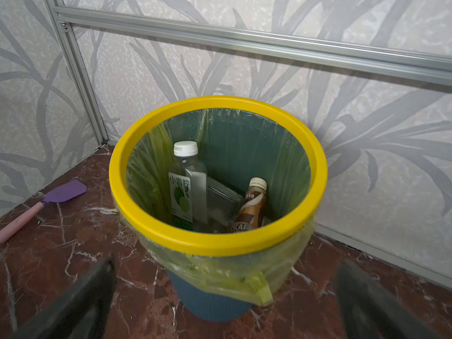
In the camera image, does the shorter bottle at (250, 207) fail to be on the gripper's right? no
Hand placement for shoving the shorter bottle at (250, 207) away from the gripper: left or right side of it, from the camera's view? left
